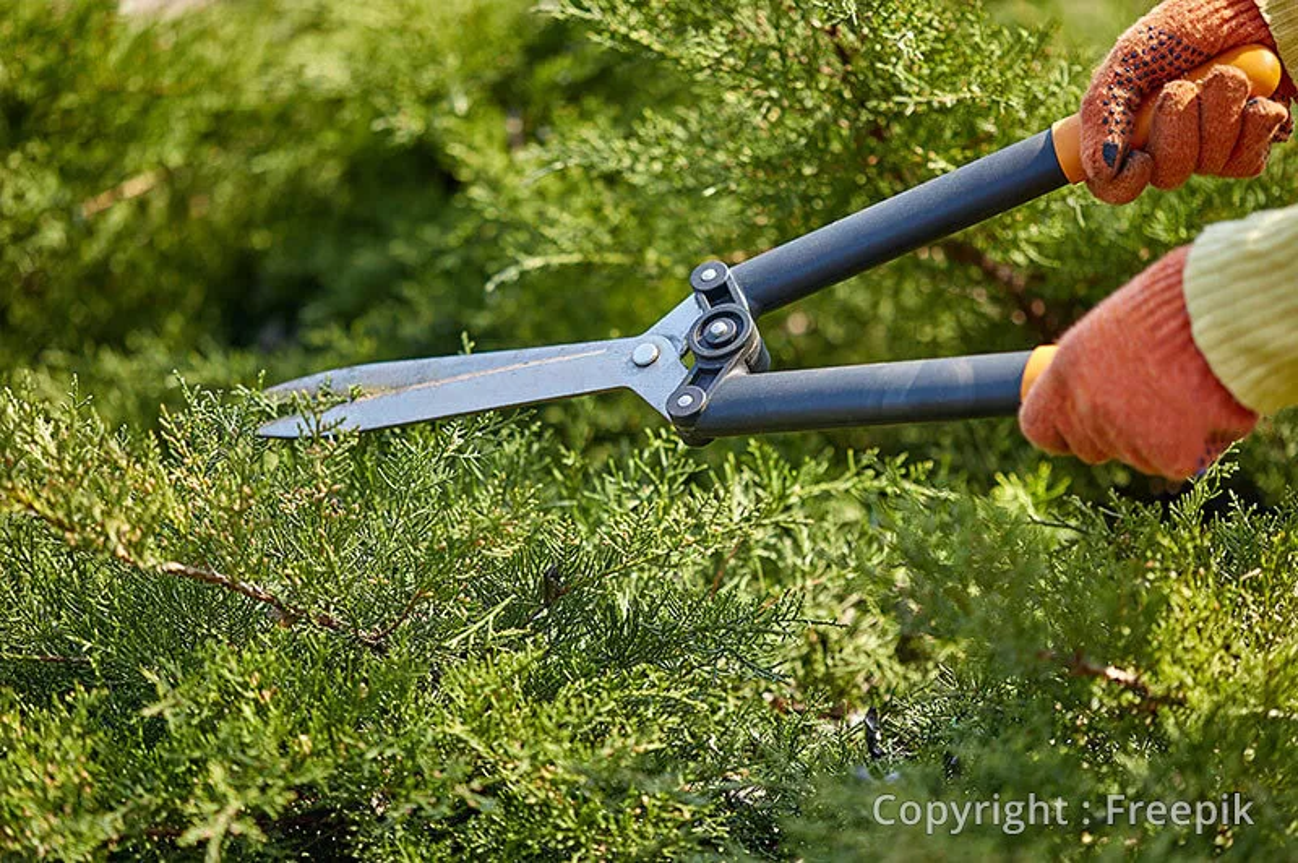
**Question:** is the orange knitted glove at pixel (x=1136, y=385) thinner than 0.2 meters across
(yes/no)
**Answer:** Yes.

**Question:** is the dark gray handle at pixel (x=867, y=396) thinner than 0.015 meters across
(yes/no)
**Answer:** No.

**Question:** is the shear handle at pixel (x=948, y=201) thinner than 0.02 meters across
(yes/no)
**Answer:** No.

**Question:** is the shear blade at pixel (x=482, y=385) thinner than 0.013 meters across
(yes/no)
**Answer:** No.

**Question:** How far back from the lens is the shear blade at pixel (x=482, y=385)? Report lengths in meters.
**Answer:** 1.157 meters, roughly.

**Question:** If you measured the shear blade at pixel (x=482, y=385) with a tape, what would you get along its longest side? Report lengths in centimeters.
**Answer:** Looks like 25.3 centimeters.

